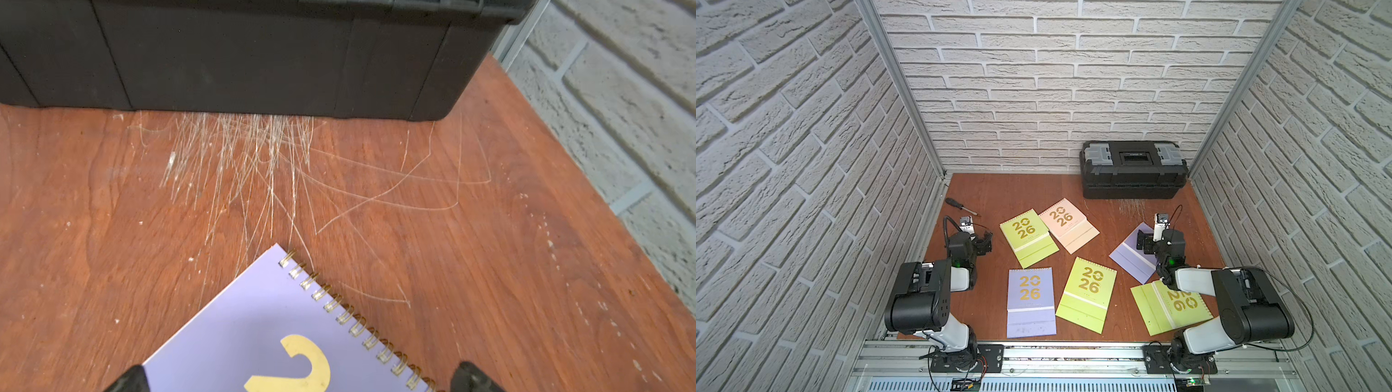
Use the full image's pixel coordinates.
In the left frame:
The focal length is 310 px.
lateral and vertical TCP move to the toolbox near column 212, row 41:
Left: 64 millimeters, up: 88 millimeters.
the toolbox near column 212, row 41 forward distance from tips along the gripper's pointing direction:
166 millimeters.
